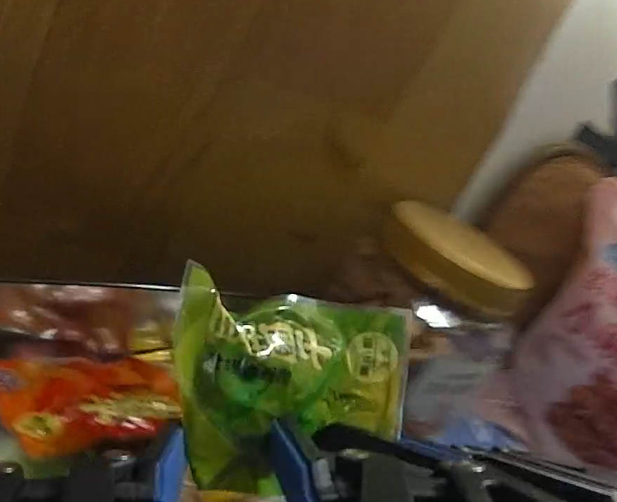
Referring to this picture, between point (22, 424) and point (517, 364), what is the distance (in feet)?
1.282

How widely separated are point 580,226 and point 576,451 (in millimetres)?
189

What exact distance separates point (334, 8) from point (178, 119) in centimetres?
9.1

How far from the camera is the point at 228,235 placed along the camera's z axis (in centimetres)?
29.2

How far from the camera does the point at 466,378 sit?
0.922 ft

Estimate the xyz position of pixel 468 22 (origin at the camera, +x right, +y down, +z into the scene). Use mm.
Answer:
(90, -125, 259)

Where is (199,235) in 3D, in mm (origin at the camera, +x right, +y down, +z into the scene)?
(-59, -9, 284)

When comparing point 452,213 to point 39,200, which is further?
point 452,213

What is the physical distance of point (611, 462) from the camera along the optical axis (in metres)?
0.378

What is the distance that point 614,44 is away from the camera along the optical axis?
1.028 feet

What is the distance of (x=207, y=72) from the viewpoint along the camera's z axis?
0.229 meters

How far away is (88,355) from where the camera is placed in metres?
0.176

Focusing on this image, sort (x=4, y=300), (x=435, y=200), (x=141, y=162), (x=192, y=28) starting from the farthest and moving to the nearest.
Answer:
1. (x=435, y=200)
2. (x=141, y=162)
3. (x=192, y=28)
4. (x=4, y=300)

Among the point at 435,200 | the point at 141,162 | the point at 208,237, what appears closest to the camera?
the point at 141,162

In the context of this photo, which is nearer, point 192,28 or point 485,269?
point 192,28

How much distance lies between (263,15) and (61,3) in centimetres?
8.9

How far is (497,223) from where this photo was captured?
0.356 m

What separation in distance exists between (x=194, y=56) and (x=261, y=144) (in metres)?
0.060

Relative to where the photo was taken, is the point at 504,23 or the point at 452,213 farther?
the point at 452,213

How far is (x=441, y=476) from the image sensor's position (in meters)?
0.093

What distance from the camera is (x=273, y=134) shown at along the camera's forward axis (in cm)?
26.3

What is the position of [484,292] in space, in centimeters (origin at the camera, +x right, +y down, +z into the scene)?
(9.2, 2.0, 26.3)

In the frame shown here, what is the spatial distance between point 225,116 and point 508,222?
21.7 cm
